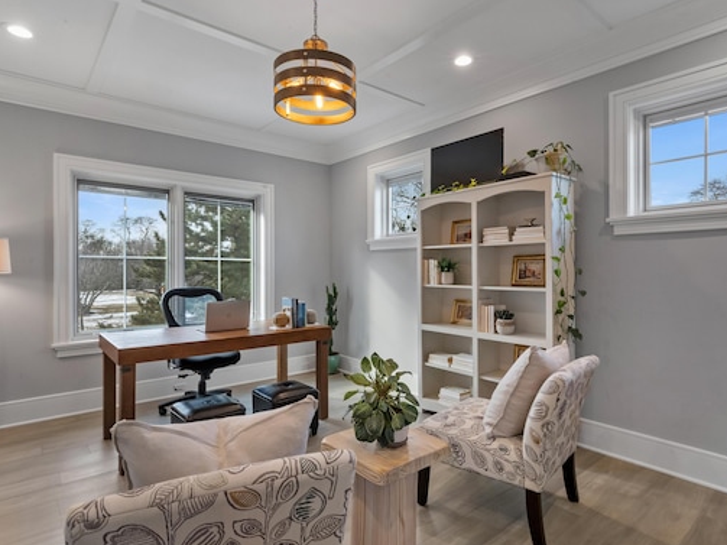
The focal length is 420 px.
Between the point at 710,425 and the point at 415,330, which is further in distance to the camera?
the point at 415,330

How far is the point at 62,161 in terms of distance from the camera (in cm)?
361

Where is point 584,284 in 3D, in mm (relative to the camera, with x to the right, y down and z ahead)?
(1545, 80, 2868)

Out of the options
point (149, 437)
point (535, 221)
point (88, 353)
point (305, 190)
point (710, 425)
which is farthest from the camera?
point (305, 190)

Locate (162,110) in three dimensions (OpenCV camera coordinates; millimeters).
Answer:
(-1871, -1516, 3994)

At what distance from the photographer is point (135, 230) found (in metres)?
4.10

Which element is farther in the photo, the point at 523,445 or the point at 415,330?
the point at 415,330

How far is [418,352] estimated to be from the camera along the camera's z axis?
12.0 ft

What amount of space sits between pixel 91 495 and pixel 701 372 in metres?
3.53

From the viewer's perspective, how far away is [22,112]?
347 centimetres

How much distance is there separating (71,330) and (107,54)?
2248mm

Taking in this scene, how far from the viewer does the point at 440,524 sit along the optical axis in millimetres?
2052

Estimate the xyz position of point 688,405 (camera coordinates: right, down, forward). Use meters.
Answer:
(1.93, 0.79, 2.41)

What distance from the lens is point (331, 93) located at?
6.57 feet

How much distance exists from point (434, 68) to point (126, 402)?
313 cm

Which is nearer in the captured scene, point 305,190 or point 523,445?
point 523,445

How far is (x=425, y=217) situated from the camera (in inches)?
144

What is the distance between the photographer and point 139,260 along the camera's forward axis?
410cm

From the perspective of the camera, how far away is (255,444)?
3.81 ft

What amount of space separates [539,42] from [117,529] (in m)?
3.24

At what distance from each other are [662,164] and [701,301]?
90 centimetres

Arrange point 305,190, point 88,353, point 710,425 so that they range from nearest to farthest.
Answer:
point 710,425
point 88,353
point 305,190

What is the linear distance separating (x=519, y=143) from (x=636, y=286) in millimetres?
1369
